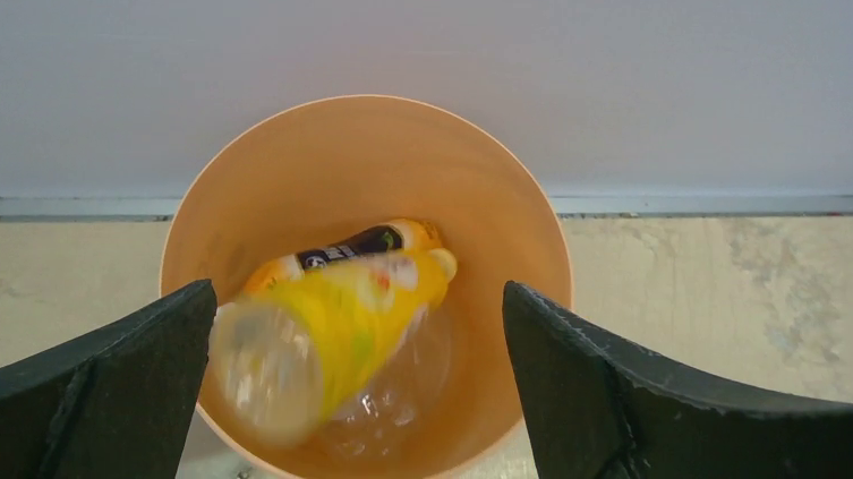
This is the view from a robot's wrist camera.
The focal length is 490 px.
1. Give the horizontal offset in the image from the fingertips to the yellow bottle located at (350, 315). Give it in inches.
left by 0.5 inches
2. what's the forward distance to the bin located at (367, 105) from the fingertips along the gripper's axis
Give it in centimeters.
18.8 centimeters
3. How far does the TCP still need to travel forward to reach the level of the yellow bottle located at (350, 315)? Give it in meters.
0.068 meters
